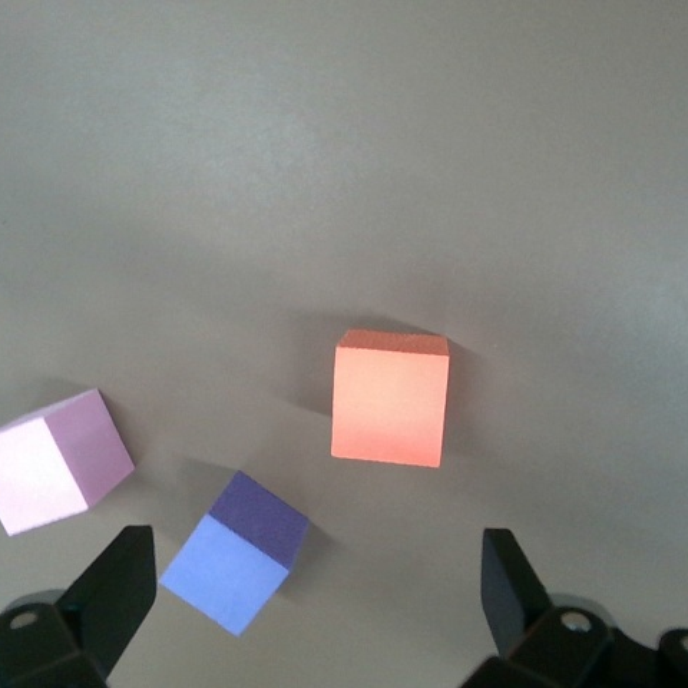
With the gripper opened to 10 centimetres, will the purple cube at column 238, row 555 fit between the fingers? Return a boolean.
true

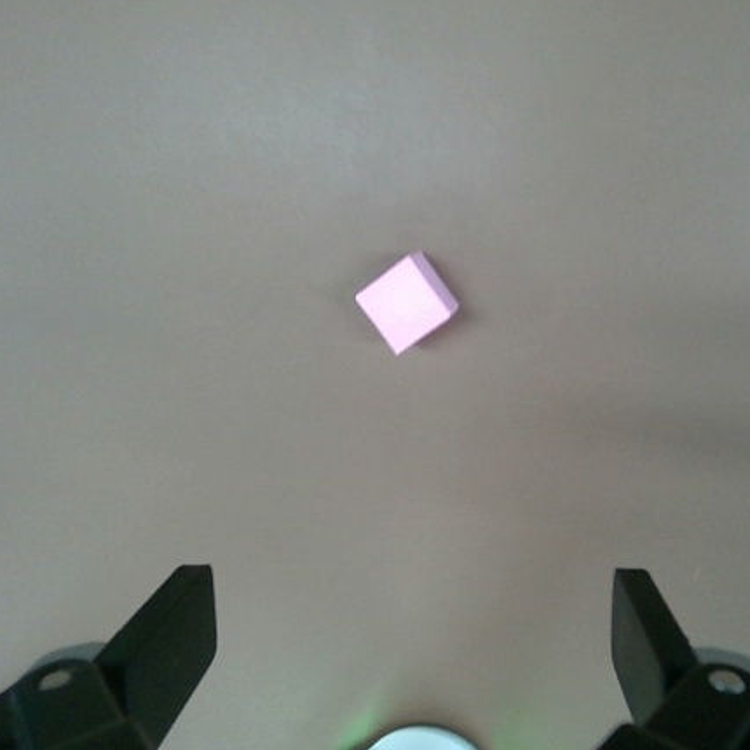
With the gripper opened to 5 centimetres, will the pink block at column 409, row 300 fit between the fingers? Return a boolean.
false

